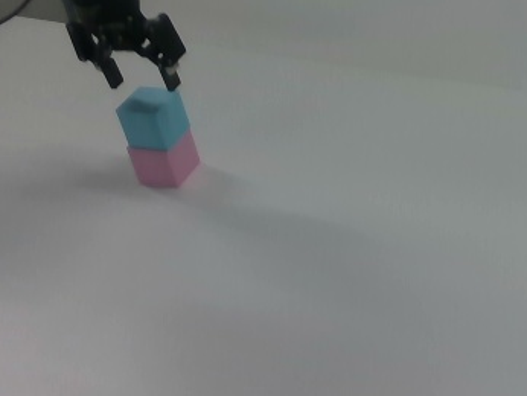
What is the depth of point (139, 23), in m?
1.124
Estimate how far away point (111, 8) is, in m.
1.094
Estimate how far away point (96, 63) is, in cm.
118.4
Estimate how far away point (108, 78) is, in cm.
119.9
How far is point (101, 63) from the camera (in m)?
1.183
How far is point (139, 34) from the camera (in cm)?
112.6
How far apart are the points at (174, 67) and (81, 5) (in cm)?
13.6
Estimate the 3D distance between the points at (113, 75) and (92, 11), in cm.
13.4
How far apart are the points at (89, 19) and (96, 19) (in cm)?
1.0
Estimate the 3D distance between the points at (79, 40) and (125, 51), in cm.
6.6
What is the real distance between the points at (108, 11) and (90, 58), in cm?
12.3
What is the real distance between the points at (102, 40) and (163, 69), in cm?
8.2
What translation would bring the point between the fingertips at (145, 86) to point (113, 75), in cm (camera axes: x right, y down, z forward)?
-4.3, -1.4, 0.7
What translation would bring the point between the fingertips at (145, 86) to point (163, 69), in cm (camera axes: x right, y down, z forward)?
3.4, -1.9, -4.6
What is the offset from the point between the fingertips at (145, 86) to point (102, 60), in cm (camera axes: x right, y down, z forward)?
-4.9, -3.2, -2.0
